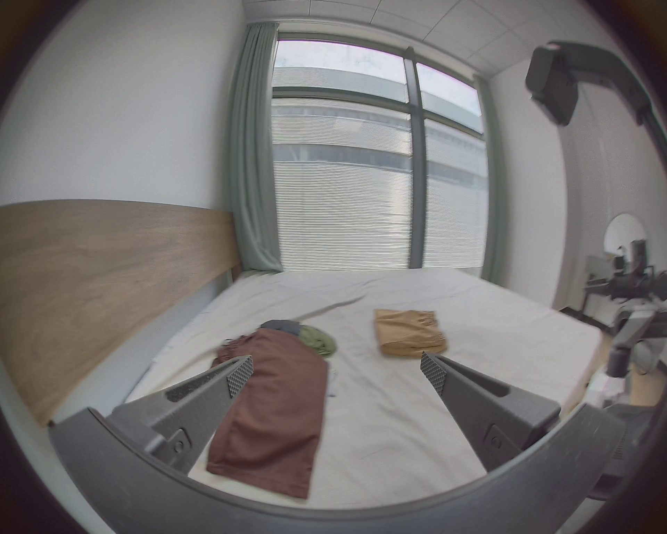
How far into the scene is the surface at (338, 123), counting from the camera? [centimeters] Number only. 134.1
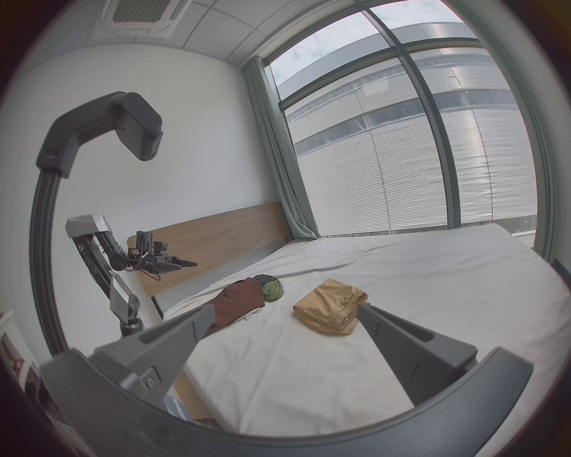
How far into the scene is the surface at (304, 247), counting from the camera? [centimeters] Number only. 139.3
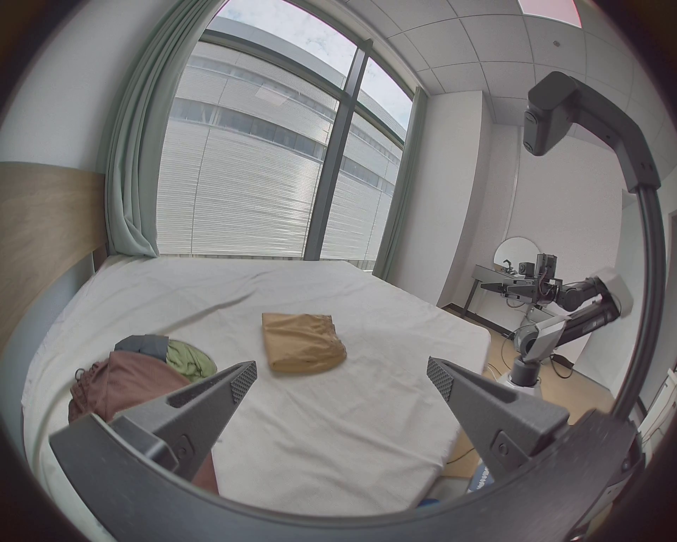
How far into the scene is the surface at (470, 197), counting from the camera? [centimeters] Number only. 166.7
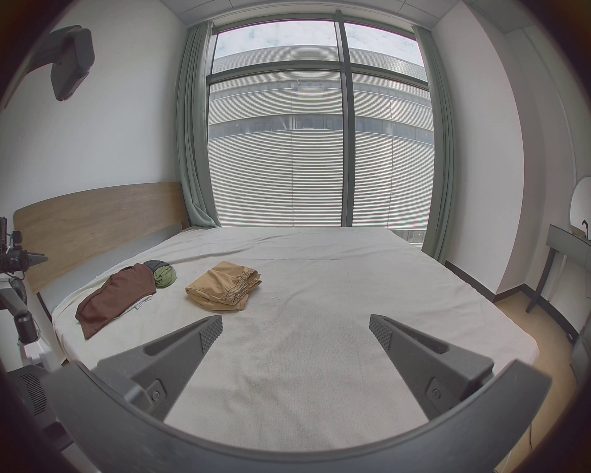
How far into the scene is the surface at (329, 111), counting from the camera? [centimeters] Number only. 126.3
